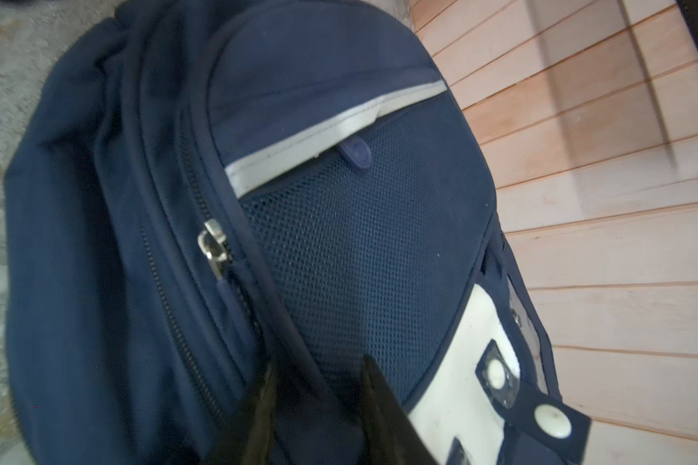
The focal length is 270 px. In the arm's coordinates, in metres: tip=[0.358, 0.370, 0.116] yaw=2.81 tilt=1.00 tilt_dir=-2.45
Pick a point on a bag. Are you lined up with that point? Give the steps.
Bag: pixel (252, 197)
Where the gripper would land if lowered straight down: (313, 371)
Gap right in the image ≈ -0.032 m
Gap up in the image ≈ 0.049 m
Image right, in the arm's axes = (cos(yaw), sin(yaw)) = (cos(2.81), sin(2.81)) = (-0.946, 0.326)
Image up, in the arm's axes = (-sin(yaw), cos(yaw)) = (-0.326, -0.946)
Move = gap right × image right + gap up × image up = -0.032 × (-0.946, 0.326) + 0.049 × (-0.326, -0.946) = (0.014, -0.057) m
Target = tip + move = (0.358, 0.370) + (0.014, -0.057) = (0.372, 0.313) m
Distance to move = √(0.014² + (-0.057)²) = 0.059 m
Lined up (within 0.02 m)? 0.059 ≥ 0.02, so no
